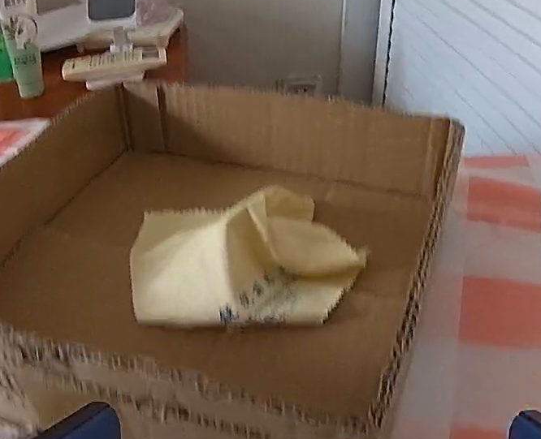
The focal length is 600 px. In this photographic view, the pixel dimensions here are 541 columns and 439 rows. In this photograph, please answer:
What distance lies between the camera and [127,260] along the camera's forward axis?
0.36m

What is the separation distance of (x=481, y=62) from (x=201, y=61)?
53.6cm

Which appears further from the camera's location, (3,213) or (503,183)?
(503,183)

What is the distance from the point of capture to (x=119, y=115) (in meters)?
0.45

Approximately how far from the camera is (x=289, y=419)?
0.622ft

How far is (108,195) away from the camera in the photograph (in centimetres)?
41.8

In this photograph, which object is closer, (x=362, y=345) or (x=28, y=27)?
(x=362, y=345)

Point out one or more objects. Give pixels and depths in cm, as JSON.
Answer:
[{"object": "box", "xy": [208, 406], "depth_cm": 20.0}]

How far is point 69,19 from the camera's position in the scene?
2.799ft

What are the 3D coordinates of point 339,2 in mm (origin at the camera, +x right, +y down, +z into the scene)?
(114, -380, 1008)

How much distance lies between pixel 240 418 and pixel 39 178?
248 mm

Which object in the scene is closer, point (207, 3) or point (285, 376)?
point (285, 376)

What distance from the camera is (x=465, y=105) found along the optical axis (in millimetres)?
724

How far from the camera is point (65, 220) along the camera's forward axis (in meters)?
0.40

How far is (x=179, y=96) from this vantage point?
0.43 metres

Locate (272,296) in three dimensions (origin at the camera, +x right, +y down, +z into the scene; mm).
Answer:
(1, 39, 306)

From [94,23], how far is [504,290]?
24.00 inches

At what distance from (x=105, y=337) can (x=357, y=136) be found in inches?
8.25
